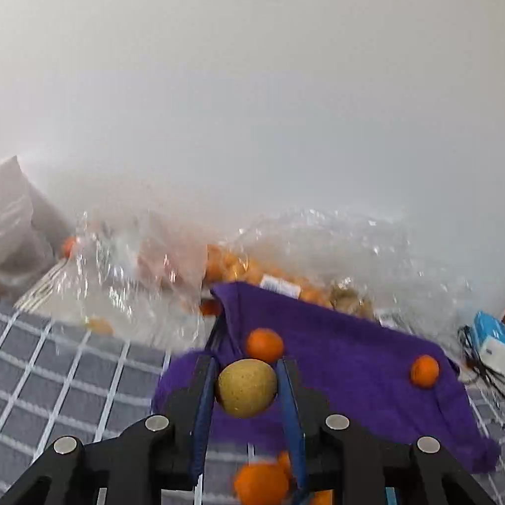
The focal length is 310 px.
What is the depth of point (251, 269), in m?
0.438
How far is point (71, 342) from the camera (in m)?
0.258
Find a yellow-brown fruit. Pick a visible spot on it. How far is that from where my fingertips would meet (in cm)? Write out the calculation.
Where the fingertips would meet: at (244, 366), depth: about 13.1 cm
Yellow-brown fruit: at (247, 388), depth: about 10.4 cm
Forward = object depth - fingertip depth = 10.4 - 13.1 = -2.7 cm
Right of the fingertips: about 0.1 cm
Down from the fingertips: about 0.1 cm
Distance = sqrt(forward^2 + right^2 + down^2) = sqrt((-2.7)^2 + 0.1^2 + 0.1^2) = 2.7 cm
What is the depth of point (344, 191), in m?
0.467
